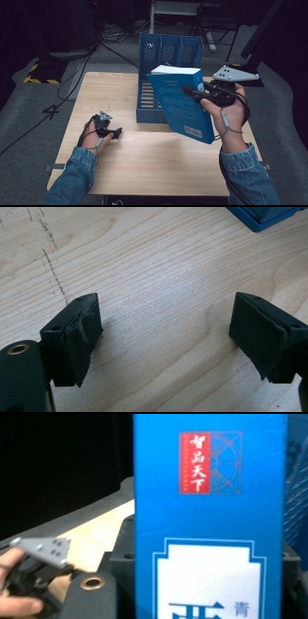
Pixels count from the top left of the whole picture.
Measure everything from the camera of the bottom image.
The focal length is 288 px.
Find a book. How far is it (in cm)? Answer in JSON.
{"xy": [211, 520], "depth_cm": 6.7}
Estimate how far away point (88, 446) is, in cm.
151.1
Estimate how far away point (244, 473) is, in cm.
6.4
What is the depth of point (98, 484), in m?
1.69
